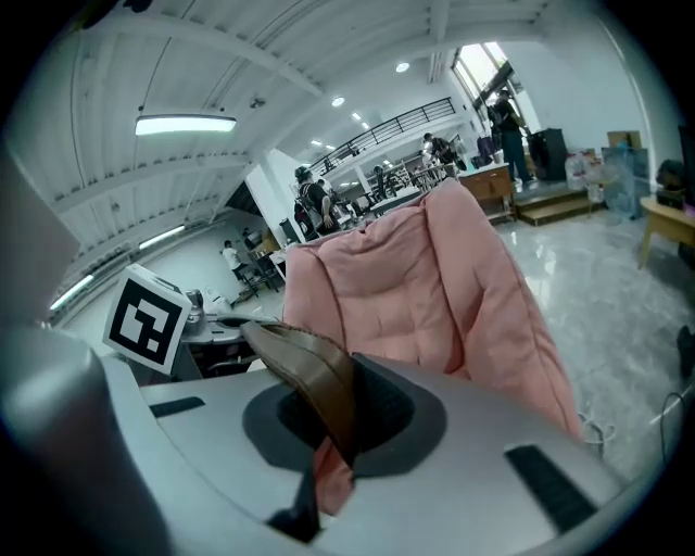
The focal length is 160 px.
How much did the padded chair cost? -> The photo doesn't show the chair's price, so I can't tell.
Is the spot at (254, 136) nearer to the camera than the spot at (270, 154), or the other way round? -> The spot at (254, 136).
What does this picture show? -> A fisheye view from a gripper shows a pink cushioned chair and a black-and-white marker cube in a large white workspace, with several people in the background.
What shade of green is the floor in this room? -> The floor isn't green; it is a shiny pale grey.
Where along the depth axis is the pink seat at (434, 282), counting from the camera? Use cm. Round it. Don't use digits. -> Forty-two centimetres.
Depth to the spot at (236, 184), please. Use cm. Round it. Don't use digits. -> Two hundred ninety-four centimetres.
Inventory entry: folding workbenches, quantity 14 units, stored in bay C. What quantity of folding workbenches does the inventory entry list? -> The entry lists 14 units.
I'd like to know which is nearer the camera: the spot at (458, 209) or the spot at (397, 344). -> The spot at (458, 209).
